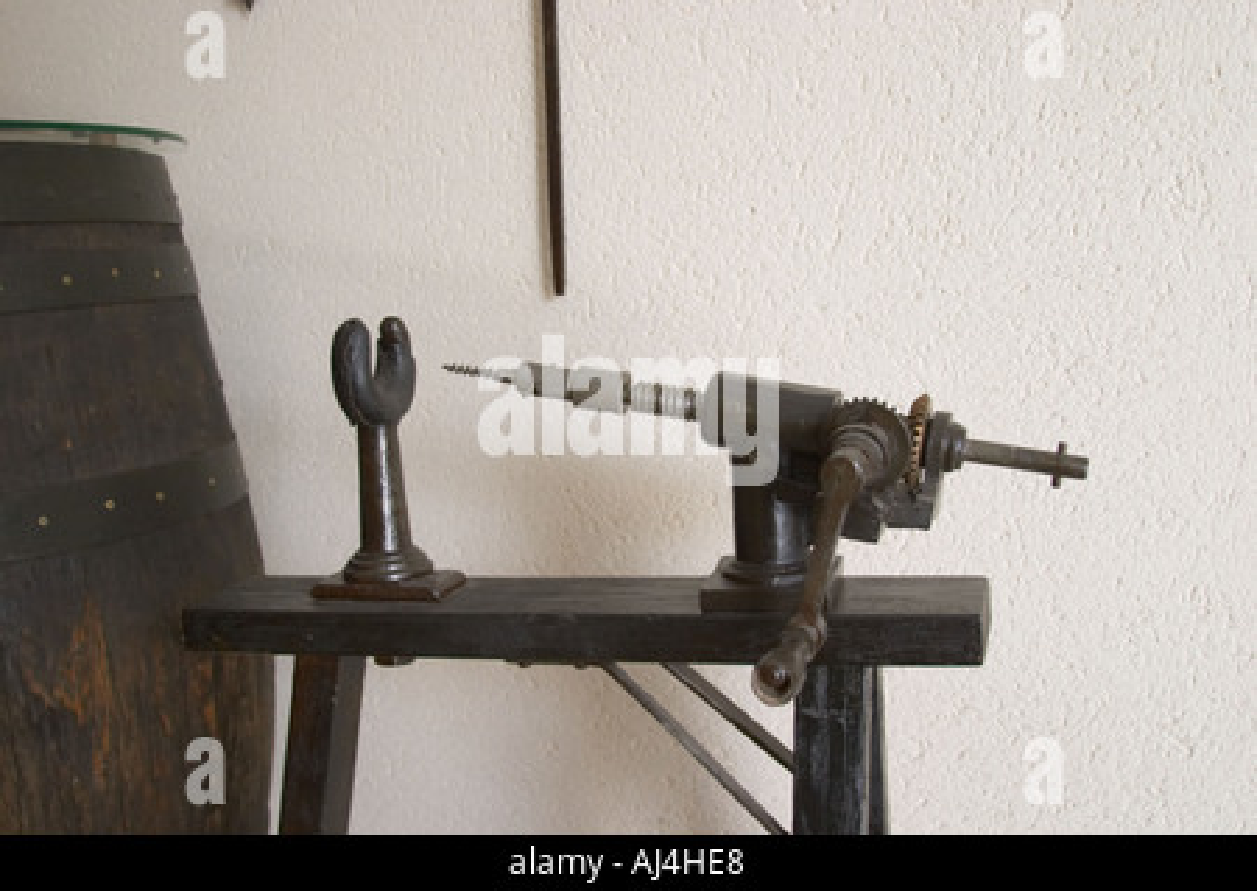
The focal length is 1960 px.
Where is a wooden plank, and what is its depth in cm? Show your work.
Pixel: (599, 624)
Opposite edges: (185, 624), (984, 624)
Size in the image = 984 - 185 = 799 px
True size: about 74.4 cm
Depth = focal length * true size / size in the image = 1960 * 74.4 / 799 = 182.5 cm
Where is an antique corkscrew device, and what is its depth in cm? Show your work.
Pixel: (803, 481)
Opposite edges: (451, 370), (1082, 476)
Size in the image = sqrt((1082 - 451)^2 + (476 - 370)^2) = 640 px
True size: about 57.7 cm
Depth = focal length * true size / size in the image = 1960 * 57.7 / 640 = 176.7 cm
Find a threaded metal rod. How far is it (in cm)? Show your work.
Pixel: (599, 378)
Opposite edges: (445, 367), (699, 406)
Size in the image = sqrt((699 - 445)^2 + (406 - 367)^2) = 257 px
True size: about 23.6 cm
Depth = focal length * true size / size in the image = 1960 * 23.6 / 257 = 180.0 cm
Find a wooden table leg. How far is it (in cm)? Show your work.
Pixel: (322, 744)
Opposite edges: (311, 833), (333, 657)
Size in the image = sqrt((333 - 311)^2 + (833 - 657)^2) = 177 px
True size: about 17.2 cm
Depth = focal length * true size / size in the image = 1960 * 17.2 / 177 = 190.5 cm
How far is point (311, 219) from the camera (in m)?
2.302
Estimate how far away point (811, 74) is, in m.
2.085
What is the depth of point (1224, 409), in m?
2.022
